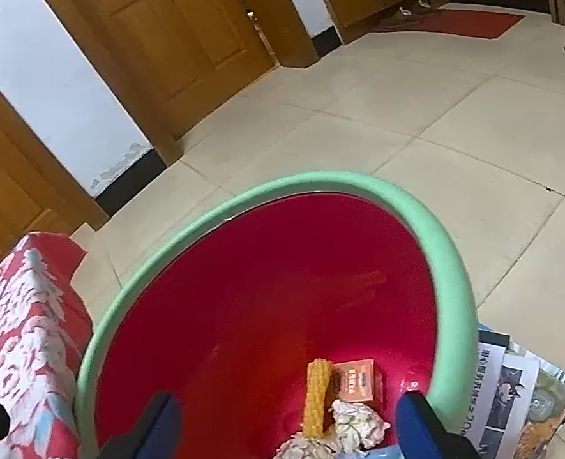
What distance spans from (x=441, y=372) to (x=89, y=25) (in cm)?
175.9

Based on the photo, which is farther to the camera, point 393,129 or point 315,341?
point 393,129

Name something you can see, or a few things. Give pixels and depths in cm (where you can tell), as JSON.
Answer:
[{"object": "orange box", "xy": [357, 382], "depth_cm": 35.6}, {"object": "yellow foam net", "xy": [318, 406]}]

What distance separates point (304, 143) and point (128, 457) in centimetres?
138.1

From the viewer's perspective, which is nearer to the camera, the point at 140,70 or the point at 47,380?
the point at 47,380

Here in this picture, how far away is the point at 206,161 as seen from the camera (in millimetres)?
1636

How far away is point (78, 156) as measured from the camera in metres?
1.54

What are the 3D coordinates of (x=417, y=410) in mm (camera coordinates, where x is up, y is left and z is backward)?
(-48, -37, -94)

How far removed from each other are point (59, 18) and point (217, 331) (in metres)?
1.60

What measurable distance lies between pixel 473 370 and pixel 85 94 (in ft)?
5.67

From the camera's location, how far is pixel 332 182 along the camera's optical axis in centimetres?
23.6

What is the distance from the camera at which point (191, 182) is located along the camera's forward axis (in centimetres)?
156.8

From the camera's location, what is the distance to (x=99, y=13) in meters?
1.51

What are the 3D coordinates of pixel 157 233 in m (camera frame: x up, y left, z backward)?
(-0.005, 0.465, -1.412)

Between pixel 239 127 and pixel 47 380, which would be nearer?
pixel 47 380

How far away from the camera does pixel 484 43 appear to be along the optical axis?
1.49 meters

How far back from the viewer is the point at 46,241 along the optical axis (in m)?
0.44

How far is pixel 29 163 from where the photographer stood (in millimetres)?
1563
